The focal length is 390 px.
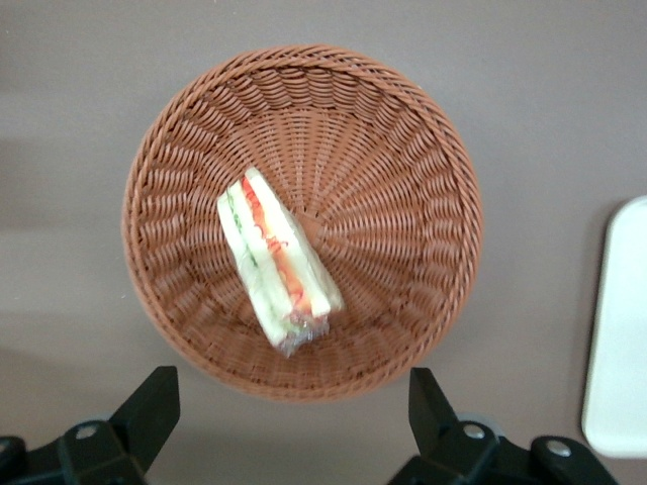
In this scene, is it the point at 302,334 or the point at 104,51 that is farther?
the point at 104,51

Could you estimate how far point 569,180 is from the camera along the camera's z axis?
0.367m

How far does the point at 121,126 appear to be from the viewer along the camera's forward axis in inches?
14.02

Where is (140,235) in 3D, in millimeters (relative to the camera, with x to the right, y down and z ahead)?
(-155, -10, 325)

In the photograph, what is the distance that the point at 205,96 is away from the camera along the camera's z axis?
0.306m

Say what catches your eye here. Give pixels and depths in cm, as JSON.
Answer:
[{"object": "basket", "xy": [404, 152], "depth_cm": 34.4}, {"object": "sandwich", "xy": [275, 262], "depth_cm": 27.8}]

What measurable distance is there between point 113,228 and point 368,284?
0.248 meters

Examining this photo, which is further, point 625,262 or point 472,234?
point 625,262

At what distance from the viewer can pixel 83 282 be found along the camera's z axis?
14.98 inches

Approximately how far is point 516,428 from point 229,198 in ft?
1.222

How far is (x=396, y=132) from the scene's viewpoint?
1.096 ft

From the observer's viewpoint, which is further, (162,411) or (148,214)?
(148,214)

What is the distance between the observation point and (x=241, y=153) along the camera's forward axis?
0.350 m

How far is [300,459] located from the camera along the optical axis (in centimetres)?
41.4

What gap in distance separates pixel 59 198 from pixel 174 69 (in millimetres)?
163

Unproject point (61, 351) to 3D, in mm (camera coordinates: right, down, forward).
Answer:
(-267, 104, 392)

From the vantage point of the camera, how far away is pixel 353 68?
0.971 ft

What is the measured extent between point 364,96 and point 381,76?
24mm
